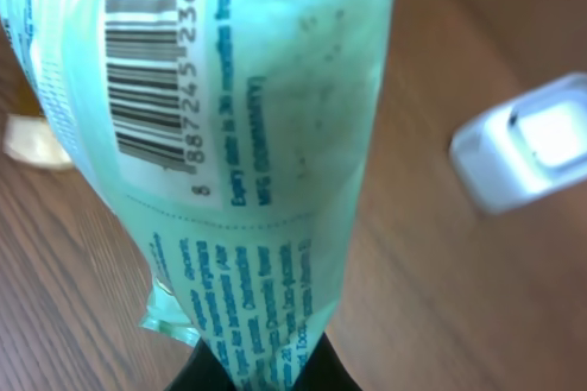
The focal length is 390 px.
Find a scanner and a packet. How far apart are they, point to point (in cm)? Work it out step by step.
Scanner: at (541, 142), depth ≈ 36.8 cm
Packet: at (245, 142), depth ≈ 5.3 cm
Gap in the image plane ≈ 27.1 cm
Depth gap = 36.8 − 5.3 = 31.5 cm
Distance = √(gap in the image plane² + depth gap²) = √(27.1² + 31.5²) = 41.6 cm
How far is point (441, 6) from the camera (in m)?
0.512
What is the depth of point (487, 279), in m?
0.382
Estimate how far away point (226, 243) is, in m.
0.058
